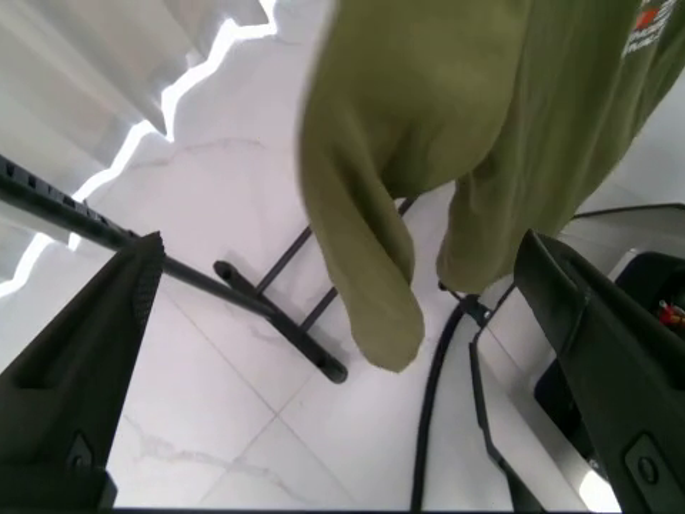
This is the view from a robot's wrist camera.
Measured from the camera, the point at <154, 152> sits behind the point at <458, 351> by 31 cm.
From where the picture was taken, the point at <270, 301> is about 106 cm away.
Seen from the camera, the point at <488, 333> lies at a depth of 71 cm.
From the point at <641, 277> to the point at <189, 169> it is 102 cm.
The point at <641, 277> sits 68 cm from the camera.
